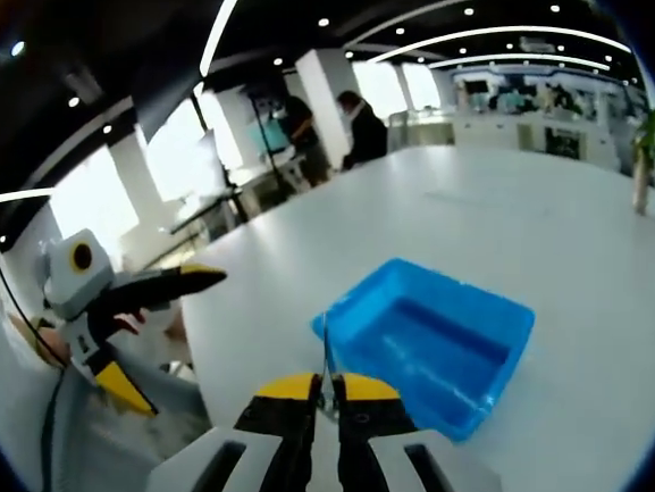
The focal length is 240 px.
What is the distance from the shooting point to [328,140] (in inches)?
157.06

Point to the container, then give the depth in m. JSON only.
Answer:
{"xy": [430, 344], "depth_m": 0.213}

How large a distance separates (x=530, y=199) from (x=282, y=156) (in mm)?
2256

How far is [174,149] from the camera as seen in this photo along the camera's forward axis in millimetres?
3287

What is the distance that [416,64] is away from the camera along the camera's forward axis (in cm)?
447.3

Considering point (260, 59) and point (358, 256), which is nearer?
point (358, 256)

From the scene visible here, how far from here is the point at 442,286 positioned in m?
0.227

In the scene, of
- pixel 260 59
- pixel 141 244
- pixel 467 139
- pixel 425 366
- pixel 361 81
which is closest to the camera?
pixel 425 366

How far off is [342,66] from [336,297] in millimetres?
4350

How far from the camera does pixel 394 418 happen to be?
0.061 m

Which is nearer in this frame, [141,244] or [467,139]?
[467,139]

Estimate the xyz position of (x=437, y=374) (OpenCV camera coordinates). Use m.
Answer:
(0.101, 0.117, 0.182)

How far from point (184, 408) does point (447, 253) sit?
0.418 metres

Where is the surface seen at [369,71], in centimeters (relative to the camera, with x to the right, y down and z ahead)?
(88.9, -371.8, 408.3)

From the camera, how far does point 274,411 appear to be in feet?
0.212

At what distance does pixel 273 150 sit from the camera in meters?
1.940

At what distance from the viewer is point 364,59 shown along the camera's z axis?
155.11 inches

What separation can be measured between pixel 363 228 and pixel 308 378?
1.362 feet

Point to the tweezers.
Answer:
[327,361]
